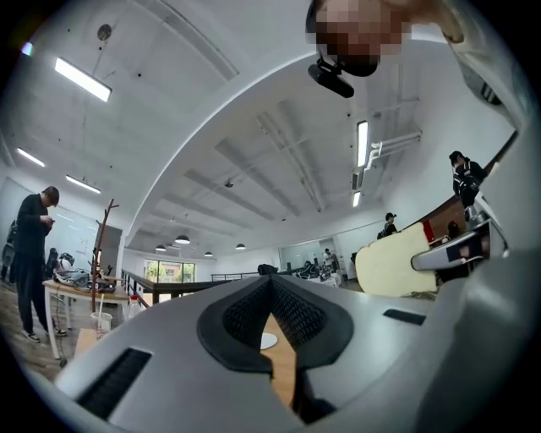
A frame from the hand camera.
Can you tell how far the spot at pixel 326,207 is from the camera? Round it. Roughly 6.10m.
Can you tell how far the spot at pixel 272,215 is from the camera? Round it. Roughly 6.62m.
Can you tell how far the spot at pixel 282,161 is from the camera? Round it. Roughly 3.29m.
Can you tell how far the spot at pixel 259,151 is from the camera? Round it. Roughly 2.93m.
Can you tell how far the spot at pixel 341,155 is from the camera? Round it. Roughly 3.01m.
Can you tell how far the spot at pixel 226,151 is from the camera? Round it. Roughly 2.71m.
